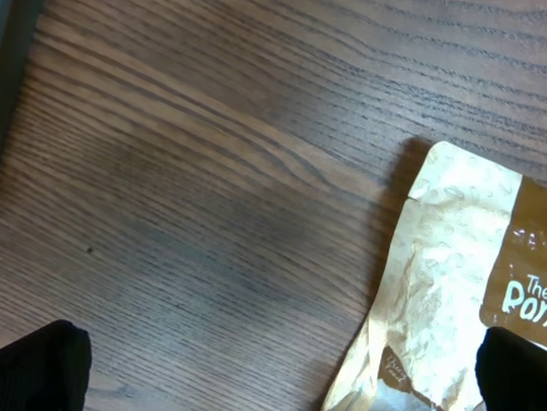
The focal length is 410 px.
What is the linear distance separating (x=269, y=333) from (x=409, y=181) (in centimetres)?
10.8

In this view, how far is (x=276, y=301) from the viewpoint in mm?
216

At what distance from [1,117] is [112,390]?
0.156 meters

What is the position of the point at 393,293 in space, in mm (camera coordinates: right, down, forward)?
(56, 41, 189)

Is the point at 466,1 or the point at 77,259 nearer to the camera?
the point at 466,1

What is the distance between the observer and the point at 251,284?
0.704 feet

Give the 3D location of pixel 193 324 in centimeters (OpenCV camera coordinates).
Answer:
(-4.3, 6.4, 22.1)

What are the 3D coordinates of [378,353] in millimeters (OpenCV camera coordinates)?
(54, 76, 208)

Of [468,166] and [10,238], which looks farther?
[10,238]

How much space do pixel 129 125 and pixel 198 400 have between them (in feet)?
0.508

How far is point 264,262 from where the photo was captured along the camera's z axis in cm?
21.1

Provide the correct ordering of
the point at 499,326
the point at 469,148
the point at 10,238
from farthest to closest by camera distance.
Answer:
1. the point at 10,238
2. the point at 469,148
3. the point at 499,326

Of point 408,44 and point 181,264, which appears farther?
point 181,264

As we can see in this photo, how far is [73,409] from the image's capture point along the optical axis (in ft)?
0.312

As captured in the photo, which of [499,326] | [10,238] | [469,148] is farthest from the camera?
[10,238]

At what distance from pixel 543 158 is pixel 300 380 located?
16.9 centimetres

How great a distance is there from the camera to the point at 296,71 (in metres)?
0.191

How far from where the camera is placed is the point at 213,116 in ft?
0.646

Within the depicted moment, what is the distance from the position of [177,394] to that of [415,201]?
168 millimetres

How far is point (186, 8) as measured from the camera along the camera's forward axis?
0.187 m

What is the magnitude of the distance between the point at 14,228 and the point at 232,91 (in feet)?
0.445

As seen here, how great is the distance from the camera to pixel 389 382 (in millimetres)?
208

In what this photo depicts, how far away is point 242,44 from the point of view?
18.9 cm
